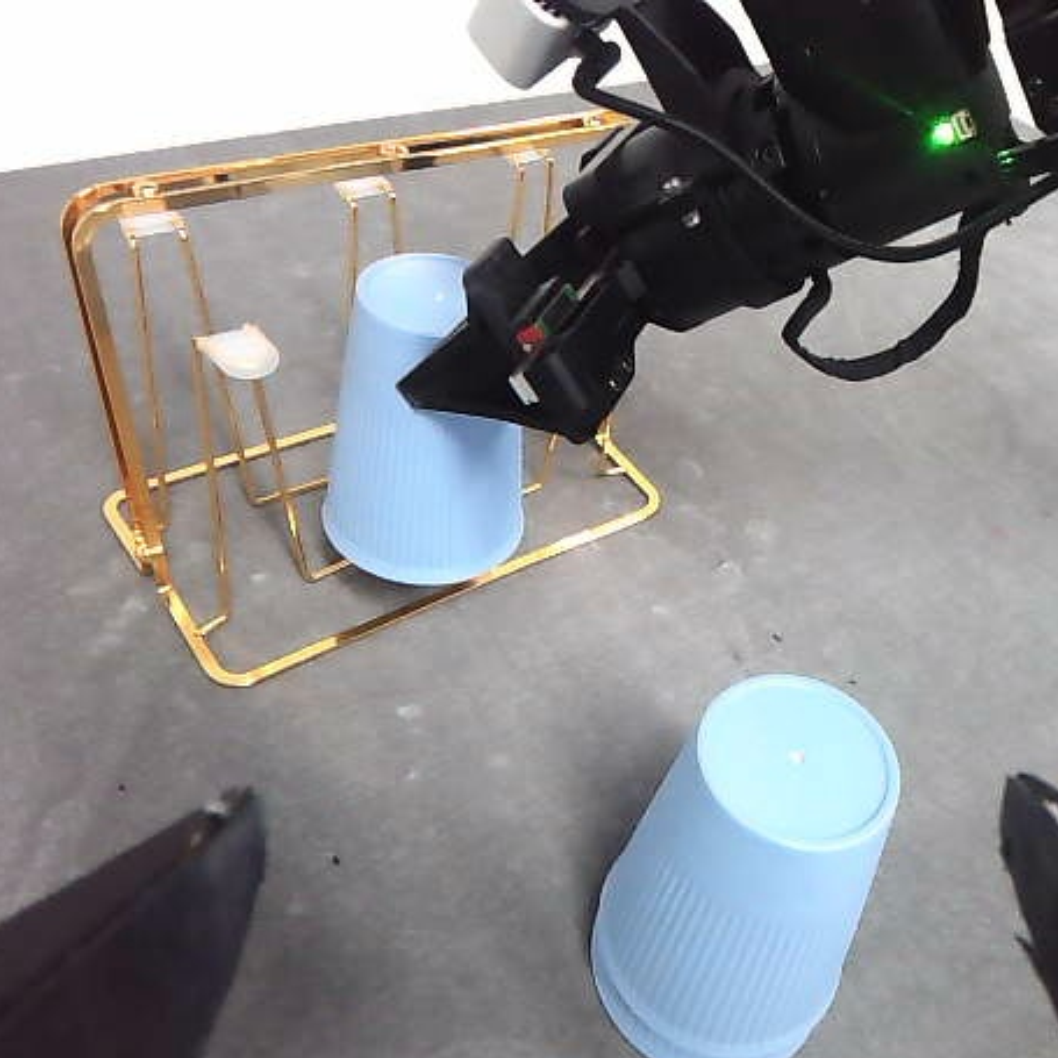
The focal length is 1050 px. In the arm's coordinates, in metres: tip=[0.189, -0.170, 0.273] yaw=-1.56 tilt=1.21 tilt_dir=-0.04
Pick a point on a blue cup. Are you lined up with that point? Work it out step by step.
Blue cup: at (735, 894)
Spot straight below the gripper: below the picture
Gap right in the picture ≈ 0.047 m
Gap up in the picture ≈ 0.082 m
Picture right, in the arm's axes = (cos(yaw), sin(yaw)) = (cos(-1.56), sin(-1.56)) = (0.011, -1.000)
Picture up, in the arm's axes = (-sin(yaw), cos(yaw)) = (1.000, 0.011)
Move = gap right × picture right + gap up × picture up = 0.047 × (0.011, -1.000) + 0.082 × (1.000, 0.011) = (0.083, -0.046) m
Target = tip + move = (0.189, -0.170) + (0.083, -0.046) = (0.272, -0.216) m
Distance to move = √(0.083² + (-0.046)²) = 0.095 m
Lined up (within 0.02 m)? 0.095 ≥ 0.02, so no
